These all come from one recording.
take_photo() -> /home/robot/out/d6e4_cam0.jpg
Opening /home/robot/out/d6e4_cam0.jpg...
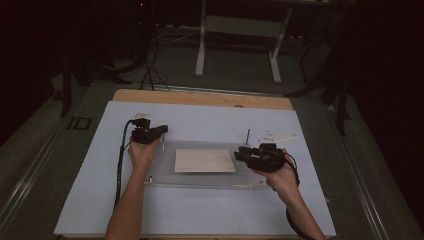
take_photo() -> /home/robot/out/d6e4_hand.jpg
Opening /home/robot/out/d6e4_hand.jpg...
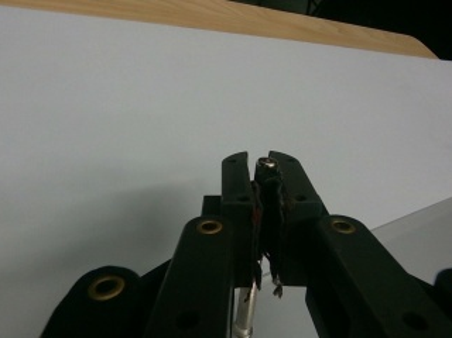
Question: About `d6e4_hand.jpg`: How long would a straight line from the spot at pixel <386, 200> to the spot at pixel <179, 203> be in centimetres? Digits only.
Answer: 13.9

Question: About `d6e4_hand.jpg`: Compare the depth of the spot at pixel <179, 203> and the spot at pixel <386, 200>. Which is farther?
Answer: spot at pixel <386, 200>

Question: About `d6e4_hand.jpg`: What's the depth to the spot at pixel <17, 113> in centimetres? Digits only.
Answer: 13.7

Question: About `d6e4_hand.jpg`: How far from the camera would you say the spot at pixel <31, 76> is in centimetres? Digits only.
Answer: 15.1

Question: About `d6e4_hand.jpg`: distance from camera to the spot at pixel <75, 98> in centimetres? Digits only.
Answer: 15.3

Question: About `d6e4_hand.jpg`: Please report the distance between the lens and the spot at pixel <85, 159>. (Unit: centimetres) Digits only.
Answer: 13.6

